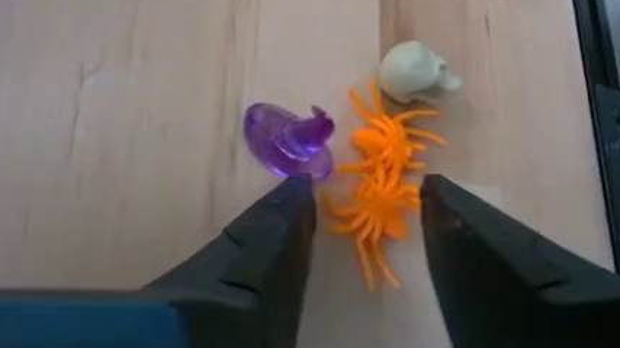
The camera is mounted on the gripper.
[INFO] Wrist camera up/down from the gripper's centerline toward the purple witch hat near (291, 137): Up
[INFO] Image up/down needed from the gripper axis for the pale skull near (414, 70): Up
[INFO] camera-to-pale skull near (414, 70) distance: 12.1 centimeters
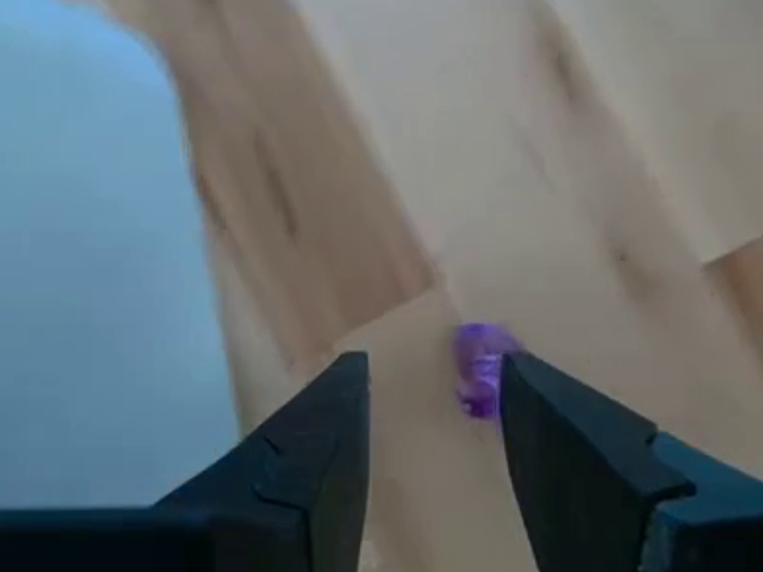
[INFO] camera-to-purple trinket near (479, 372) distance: 12.8 centimeters
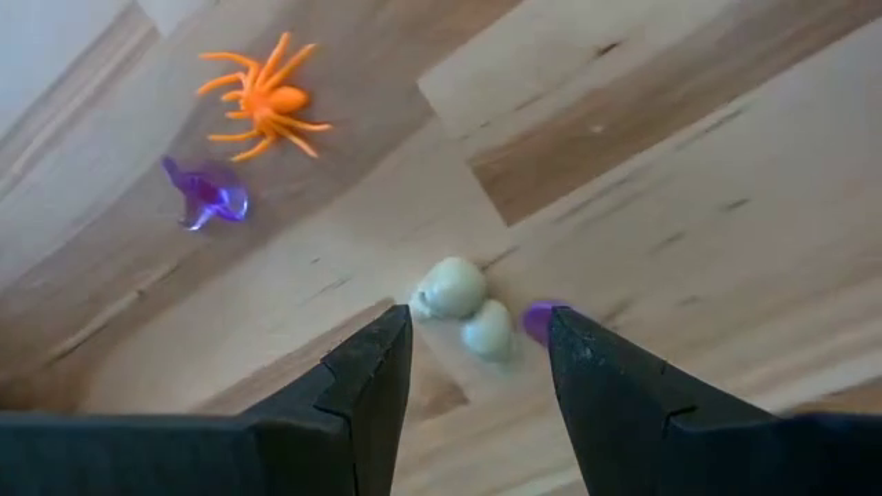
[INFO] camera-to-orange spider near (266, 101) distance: 10.9 centimeters
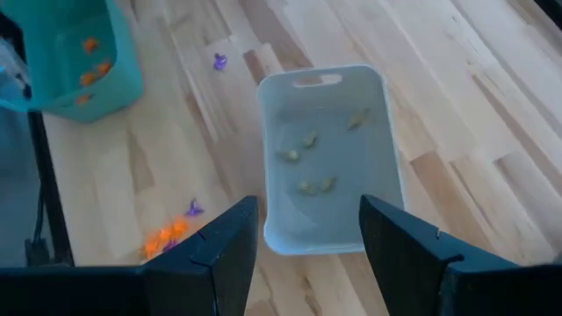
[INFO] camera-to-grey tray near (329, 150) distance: 37.3 centimeters
